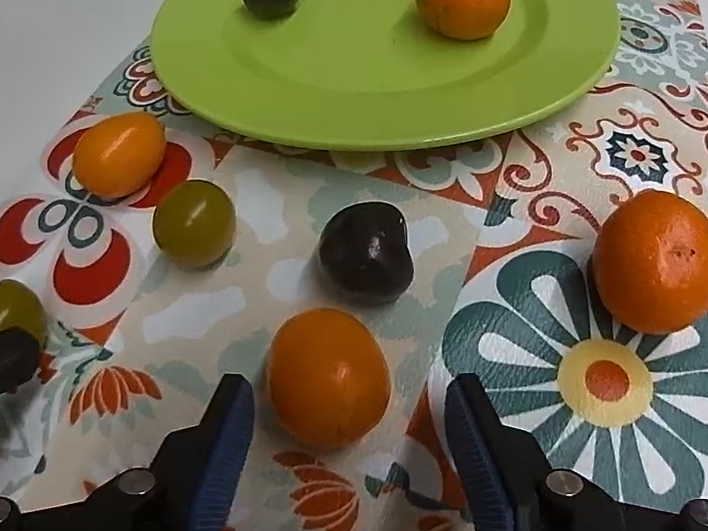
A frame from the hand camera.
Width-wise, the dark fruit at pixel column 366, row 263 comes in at 2.5 cm.
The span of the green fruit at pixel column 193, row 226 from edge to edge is 2.6 cm.
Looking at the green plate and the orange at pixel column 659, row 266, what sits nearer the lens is the orange.
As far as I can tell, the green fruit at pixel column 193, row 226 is 14.6 cm from the camera.
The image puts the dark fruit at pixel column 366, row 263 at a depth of 13.5 cm.
